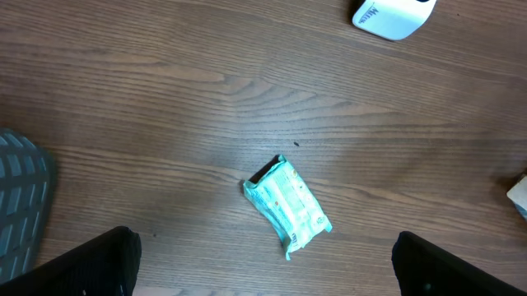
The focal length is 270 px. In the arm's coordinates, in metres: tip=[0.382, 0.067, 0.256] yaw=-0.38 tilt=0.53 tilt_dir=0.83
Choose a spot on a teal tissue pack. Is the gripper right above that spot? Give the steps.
Teal tissue pack: pixel (277, 191)
Spot straight below the gripper: (223, 181)
Gap right in the image ≈ 0.065 m
Gap up in the image ≈ -0.012 m
Image right, in the arm's axes = (cos(yaw), sin(yaw)) = (cos(-0.38), sin(-0.38)) = (0.929, -0.371)
Image up, in the arm's axes = (-sin(yaw), cos(yaw)) = (0.371, 0.929)
Move = gap right × image right + gap up × image up = 0.065 × (0.929, -0.371) + (-0.012) × (0.371, 0.929) = (0.056, -0.035) m
Goal = tip + move = (0.382, 0.067) + (0.056, -0.035) = (0.438, 0.032) m
Length of the move = √(0.056² + (-0.035)²) = 0.066 m
Lined up (within 0.02 m)? 0.066 ≥ 0.02, so no
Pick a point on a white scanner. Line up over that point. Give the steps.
White scanner: pixel (390, 19)
Spot straight below the gripper: (223, 181)
Gap right in the image ≈ 0.216 m
Gap up in the image ≈ 0.220 m
Image right, in the arm's axes = (cos(yaw), sin(yaw)) = (cos(-0.38), sin(-0.38)) = (0.929, -0.371)
Image up, in the arm's axes = (-sin(yaw), cos(yaw)) = (0.371, 0.929)
Move = gap right × image right + gap up × image up = 0.216 × (0.929, -0.371) + 0.220 × (0.371, 0.929) = (0.282, 0.124) m
Goal = tip + move = (0.382, 0.067) + (0.282, 0.124) = (0.664, 0.191) m
Length of the move = √(0.282² + 0.124²) = 0.308 m
Already lined up (within 0.02 m)? 0.308 ≥ 0.02, so no
